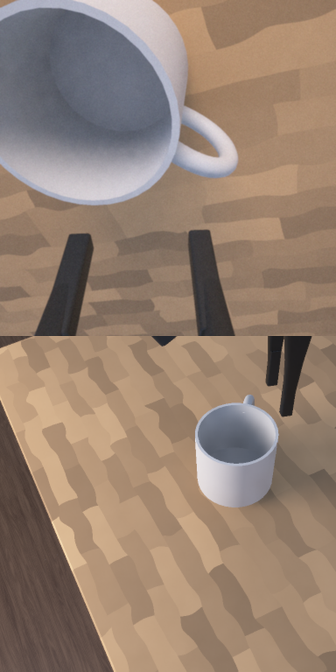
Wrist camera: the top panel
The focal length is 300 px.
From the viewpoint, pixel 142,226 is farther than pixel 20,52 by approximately 11.1 cm.
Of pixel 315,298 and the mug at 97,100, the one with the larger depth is pixel 315,298.
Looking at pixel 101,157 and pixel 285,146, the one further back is pixel 285,146.
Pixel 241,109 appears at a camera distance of 18.6 cm.
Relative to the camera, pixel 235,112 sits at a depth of 18.7 cm.
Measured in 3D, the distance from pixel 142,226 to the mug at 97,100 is 11.5 cm.
